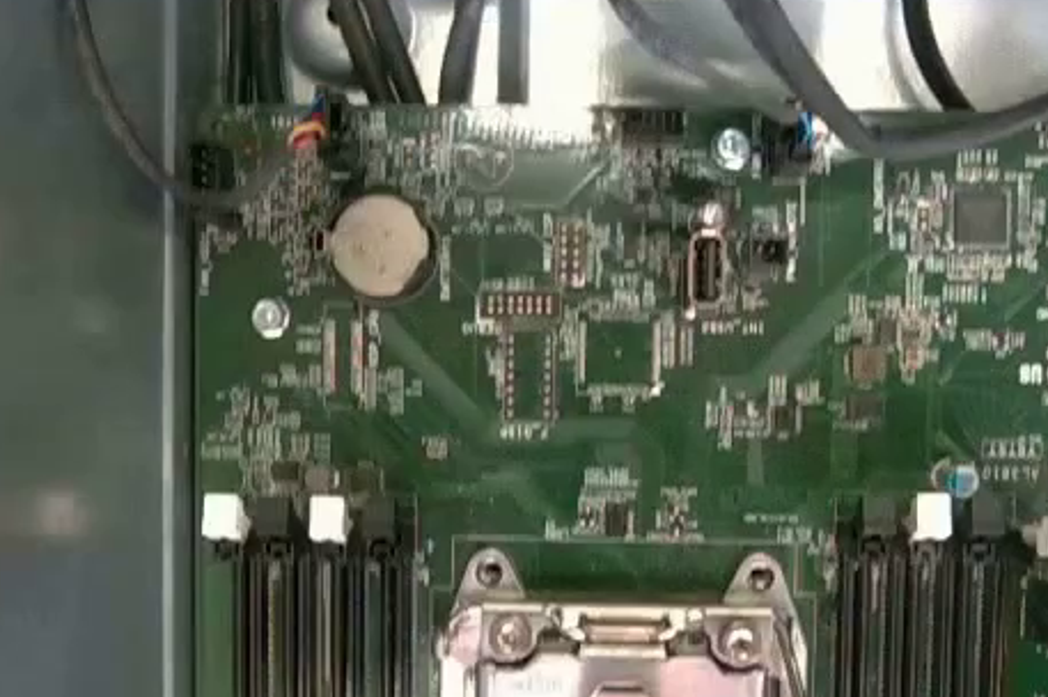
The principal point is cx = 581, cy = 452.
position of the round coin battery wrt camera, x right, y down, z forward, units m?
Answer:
[-0.041, -0.042, 0.182]
